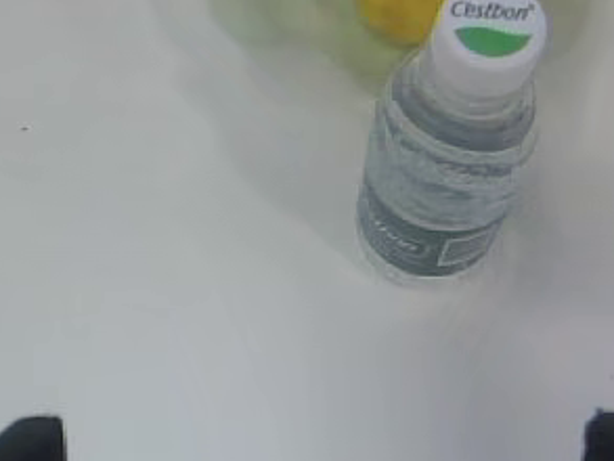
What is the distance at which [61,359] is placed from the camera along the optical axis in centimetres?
43.8

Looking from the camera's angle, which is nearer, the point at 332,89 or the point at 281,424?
the point at 281,424

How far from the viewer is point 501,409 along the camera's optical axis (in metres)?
0.43

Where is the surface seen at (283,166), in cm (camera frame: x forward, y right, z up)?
(47.0, -1.1, 2.9)

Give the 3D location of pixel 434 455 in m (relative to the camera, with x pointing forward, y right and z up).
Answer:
(0.424, 0.052, -0.092)

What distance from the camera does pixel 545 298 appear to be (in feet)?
1.47

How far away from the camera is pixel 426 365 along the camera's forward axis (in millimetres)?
437

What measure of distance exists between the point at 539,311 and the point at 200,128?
17.4 centimetres

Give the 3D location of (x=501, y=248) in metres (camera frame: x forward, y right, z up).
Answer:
(0.456, 0.086, -0.008)

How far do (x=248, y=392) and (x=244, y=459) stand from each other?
28mm

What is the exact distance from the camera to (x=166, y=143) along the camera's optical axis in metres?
0.47

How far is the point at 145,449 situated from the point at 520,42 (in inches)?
9.17

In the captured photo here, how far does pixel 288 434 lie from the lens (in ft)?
1.40

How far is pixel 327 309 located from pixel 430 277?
0.05m

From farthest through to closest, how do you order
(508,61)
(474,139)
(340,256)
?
1. (340,256)
2. (474,139)
3. (508,61)

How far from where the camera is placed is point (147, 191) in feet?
1.53

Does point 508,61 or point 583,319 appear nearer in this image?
point 508,61

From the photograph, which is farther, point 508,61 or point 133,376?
point 133,376

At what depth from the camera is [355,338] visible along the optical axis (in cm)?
44.1

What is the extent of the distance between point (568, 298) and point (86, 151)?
22.6 cm

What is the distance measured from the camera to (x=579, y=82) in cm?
48.6

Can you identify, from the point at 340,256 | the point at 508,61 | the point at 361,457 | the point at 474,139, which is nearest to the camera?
the point at 508,61

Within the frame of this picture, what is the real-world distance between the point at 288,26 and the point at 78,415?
0.20m
